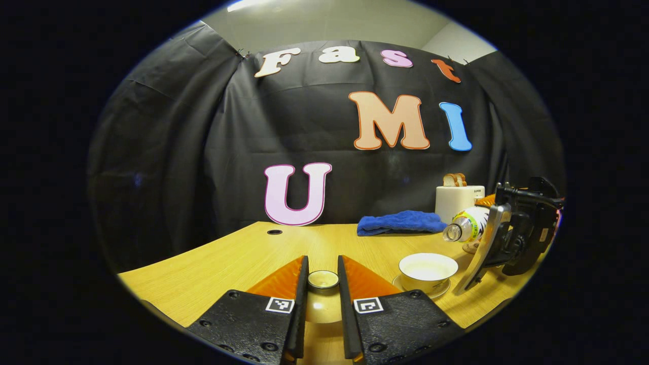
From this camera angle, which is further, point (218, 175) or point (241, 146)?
point (241, 146)

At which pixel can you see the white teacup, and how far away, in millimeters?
(428, 271), 143 millimeters

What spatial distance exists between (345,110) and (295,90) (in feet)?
1.09

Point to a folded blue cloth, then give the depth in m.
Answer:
(400, 222), 0.486 m

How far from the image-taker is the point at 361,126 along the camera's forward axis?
27.30 inches

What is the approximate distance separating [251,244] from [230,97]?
0.96 meters

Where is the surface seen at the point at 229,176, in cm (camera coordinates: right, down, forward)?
(-47.6, -4.3, 71.3)

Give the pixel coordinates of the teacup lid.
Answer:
[323,280]

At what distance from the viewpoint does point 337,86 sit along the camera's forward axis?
72.1cm

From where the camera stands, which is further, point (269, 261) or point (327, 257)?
point (327, 257)

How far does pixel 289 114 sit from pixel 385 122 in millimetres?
489

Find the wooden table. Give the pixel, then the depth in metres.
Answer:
(228,263), 0.254 metres

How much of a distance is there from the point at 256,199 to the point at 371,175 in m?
0.58

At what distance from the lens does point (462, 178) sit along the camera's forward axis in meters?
0.50

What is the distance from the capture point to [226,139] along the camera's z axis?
0.73 m

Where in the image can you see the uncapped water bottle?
(469,225)

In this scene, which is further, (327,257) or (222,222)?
(222,222)

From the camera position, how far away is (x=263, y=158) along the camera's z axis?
2.558 feet

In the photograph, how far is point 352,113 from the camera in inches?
27.85

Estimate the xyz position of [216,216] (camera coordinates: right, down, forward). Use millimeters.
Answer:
(-535, 185, 659)

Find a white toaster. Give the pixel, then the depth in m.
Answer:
(456, 200), 0.453 m

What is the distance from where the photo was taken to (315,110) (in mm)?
748

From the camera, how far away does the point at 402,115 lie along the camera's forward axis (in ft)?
2.21
